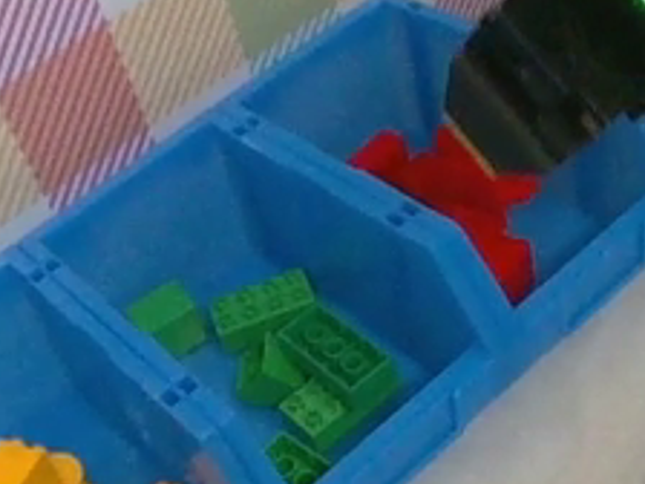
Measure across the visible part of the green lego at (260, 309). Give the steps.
Actual size ≈ 6.3 cm
Endpoints: (216, 331), (309, 285)
Size in pixels = √((309 - 216)² + (331 - 285)²) = 104 px
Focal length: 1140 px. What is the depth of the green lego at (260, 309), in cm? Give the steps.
Depth = focal length × actual size / size in pixels = 1140 × 6.3 / 104 = 69.1 cm
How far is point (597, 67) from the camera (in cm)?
41.8
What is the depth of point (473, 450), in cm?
60.9
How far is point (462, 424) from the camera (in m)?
0.594
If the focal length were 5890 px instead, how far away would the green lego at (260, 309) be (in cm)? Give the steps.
Depth = focal length × actual size / size in pixels = 5890 × 6.3 / 104 = 356.8 cm
